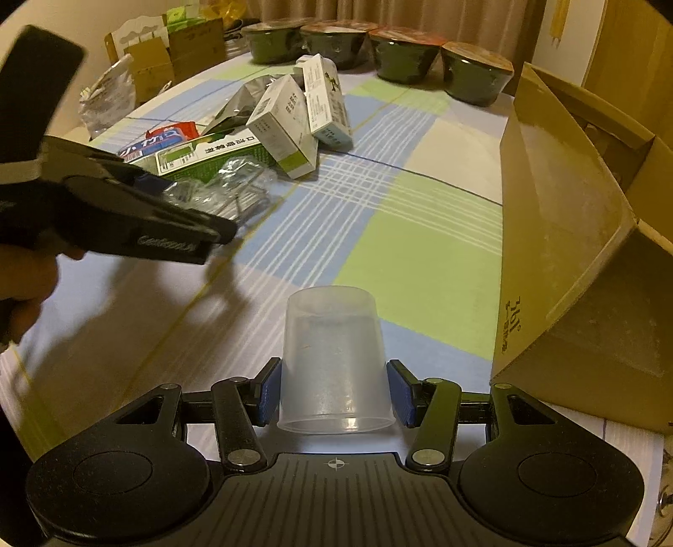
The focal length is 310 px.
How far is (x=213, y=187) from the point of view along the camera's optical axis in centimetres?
22.3

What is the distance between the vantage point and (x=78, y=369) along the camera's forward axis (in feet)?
0.526

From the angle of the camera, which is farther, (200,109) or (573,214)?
(200,109)

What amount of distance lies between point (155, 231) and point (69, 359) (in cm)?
14.4

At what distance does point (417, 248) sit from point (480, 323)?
73 millimetres

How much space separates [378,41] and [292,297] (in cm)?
49.1

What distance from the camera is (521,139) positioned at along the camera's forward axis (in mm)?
226

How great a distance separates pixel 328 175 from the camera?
0.921ft

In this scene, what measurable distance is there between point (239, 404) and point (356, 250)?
0.162 metres

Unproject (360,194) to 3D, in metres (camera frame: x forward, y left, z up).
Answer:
(0.265, -0.023, 0.085)

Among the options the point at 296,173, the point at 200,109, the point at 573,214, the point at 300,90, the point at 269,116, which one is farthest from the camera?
the point at 200,109

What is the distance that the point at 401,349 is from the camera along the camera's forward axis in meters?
0.182

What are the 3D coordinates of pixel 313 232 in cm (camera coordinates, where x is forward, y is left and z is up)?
(23.4, 1.6, 4.5)

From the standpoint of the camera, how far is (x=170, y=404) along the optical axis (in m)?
0.073

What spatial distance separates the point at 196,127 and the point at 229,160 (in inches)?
6.51

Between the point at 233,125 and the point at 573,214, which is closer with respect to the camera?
the point at 573,214

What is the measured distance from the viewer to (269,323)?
18.9cm

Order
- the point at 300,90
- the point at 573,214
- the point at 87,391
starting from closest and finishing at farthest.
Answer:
the point at 573,214
the point at 87,391
the point at 300,90

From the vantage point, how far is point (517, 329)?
0.152m

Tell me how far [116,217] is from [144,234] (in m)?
0.016

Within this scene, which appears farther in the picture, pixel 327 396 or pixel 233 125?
pixel 233 125

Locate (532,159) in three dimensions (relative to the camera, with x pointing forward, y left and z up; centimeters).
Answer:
(18.5, -14.6, 9.8)

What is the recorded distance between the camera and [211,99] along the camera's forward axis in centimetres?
40.7
